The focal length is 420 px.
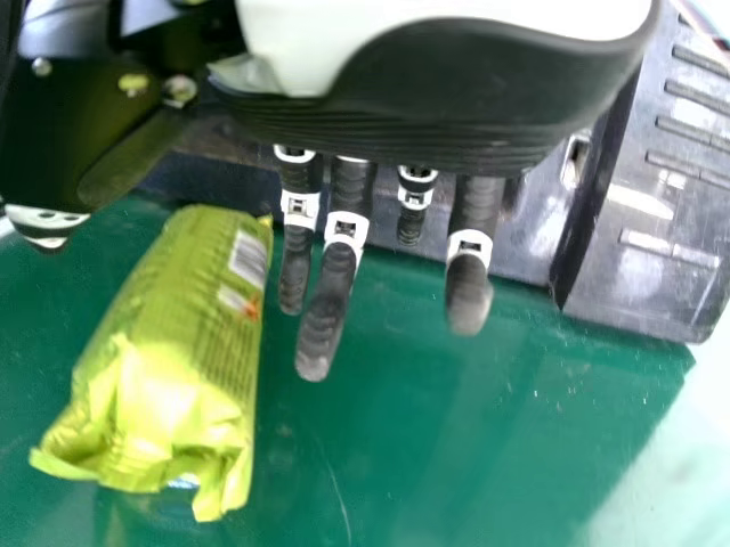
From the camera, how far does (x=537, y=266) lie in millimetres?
237

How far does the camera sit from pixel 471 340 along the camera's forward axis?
0.651 feet

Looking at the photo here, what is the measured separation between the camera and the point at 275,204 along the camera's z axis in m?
0.258

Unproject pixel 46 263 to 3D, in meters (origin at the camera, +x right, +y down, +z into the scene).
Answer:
(-0.186, 0.009, 0.185)

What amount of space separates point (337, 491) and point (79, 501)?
3.06 inches

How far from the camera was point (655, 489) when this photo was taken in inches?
4.61

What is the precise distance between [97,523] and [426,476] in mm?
100

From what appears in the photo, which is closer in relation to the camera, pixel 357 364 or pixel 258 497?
pixel 258 497

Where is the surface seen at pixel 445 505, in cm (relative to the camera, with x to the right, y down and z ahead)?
(1.9, 7.8, 11.1)

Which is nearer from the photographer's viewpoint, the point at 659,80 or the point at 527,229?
the point at 659,80

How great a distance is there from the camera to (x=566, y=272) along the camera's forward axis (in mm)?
220

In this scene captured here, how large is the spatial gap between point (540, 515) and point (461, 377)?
7.0cm

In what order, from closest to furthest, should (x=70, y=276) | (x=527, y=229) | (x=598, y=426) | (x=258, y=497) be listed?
(x=258, y=497), (x=598, y=426), (x=70, y=276), (x=527, y=229)

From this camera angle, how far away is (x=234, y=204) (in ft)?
0.864

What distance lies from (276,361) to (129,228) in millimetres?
152

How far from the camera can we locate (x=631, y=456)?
0.133 metres

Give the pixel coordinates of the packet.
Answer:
(187, 354)

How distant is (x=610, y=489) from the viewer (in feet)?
0.389
